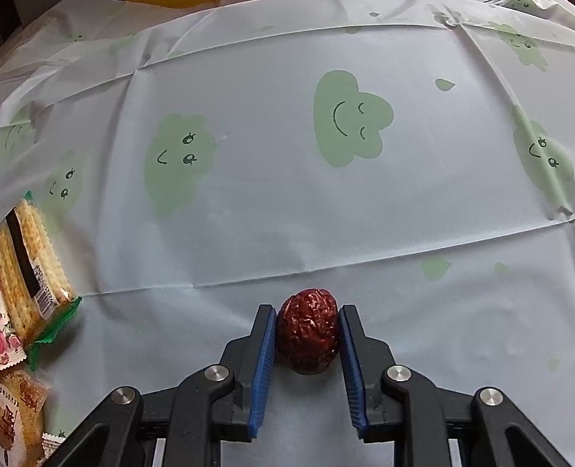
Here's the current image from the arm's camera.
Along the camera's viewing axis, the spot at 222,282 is 137 millimeters out.
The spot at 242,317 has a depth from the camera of 130 millimeters.
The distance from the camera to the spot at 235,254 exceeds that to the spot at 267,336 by 43 millimeters.
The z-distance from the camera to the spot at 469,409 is 61 millimeters.
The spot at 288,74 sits 177 millimeters from the camera.
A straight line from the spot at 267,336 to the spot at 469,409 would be 66 millimeters long.
